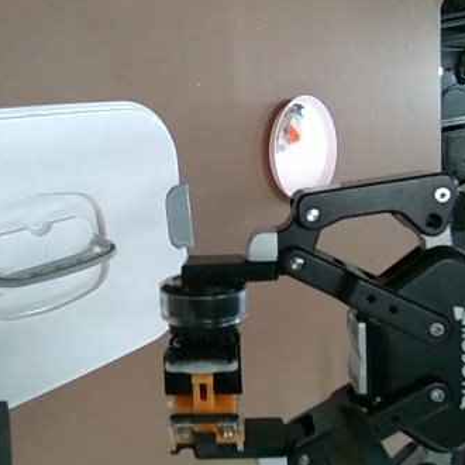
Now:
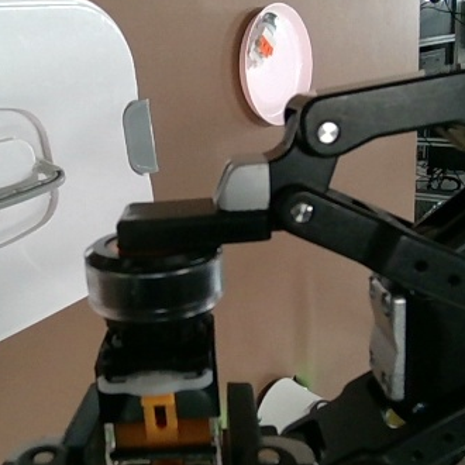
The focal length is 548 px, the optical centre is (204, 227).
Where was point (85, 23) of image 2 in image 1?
[137, 123]
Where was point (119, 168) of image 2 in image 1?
[161, 242]
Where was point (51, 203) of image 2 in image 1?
[102, 271]
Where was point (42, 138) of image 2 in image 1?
[99, 217]
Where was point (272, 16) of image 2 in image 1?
[299, 107]
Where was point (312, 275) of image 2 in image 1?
[336, 345]
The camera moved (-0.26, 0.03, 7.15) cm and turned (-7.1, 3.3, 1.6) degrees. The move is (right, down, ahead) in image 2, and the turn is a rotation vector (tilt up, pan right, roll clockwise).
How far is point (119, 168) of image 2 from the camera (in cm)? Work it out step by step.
Match in image 1: (161, 242)
Lens distortion: small
Without the rotation = (161, 242) rotated by (7.1, -3.3, -1.6) degrees = (128, 175)
Disparity in x = 128 - 119 = 9 px, too small to triangulate
Depth ≈ 46.4 cm
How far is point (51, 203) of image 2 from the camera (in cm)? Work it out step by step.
Match in image 1: (102, 271)
Lens distortion: small
Without the rotation = (102, 271) rotated by (7.1, -3.3, -1.6) degrees = (70, 206)
Disparity in x = 70 - 51 = 19 px
Pixels from centre = 70 - 204 = -134 px
Depth = (focal length × move right - pixels from centre × move ahead) / disparity = (548 × (-0.26) - (-134) × 7.15) / 19 = (-142.48 - (-958.1)) / 19 = 815.62 / 19 = 42.9 cm
